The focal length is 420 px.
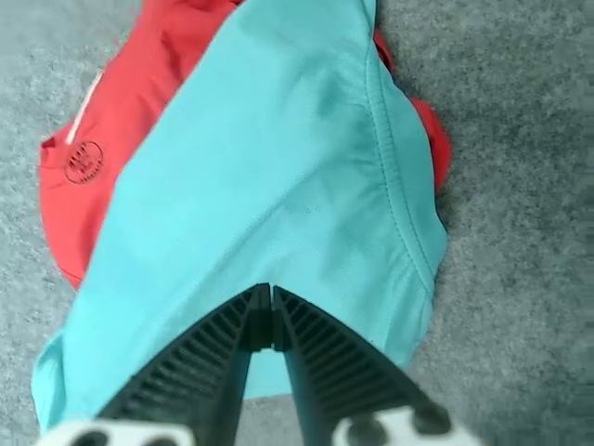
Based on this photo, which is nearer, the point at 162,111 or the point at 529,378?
the point at 162,111

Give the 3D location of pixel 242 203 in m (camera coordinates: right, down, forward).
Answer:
(-0.025, -0.010, 0.200)

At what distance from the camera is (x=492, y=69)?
0.759ft

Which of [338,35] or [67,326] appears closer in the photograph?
[338,35]

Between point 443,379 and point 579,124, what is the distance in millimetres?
161

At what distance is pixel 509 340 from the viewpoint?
9.52 inches

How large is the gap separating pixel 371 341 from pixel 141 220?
13.3cm

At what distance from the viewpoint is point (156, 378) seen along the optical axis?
0.09 metres

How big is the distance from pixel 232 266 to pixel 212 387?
0.379ft

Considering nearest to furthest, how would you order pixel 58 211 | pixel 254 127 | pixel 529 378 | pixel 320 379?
1. pixel 320 379
2. pixel 254 127
3. pixel 529 378
4. pixel 58 211

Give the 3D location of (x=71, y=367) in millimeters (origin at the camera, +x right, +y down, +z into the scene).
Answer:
(-129, 82, 241)

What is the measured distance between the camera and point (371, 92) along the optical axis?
0.659 feet

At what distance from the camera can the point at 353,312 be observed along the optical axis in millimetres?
203

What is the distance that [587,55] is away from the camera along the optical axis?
0.22 meters

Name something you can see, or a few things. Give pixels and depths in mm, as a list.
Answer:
- teal shirt [279,167]: 195 mm
- red shirt [103,122]: 240 mm

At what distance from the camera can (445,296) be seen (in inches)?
9.67

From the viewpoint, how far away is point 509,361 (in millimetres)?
243

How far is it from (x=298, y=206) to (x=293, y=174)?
15mm
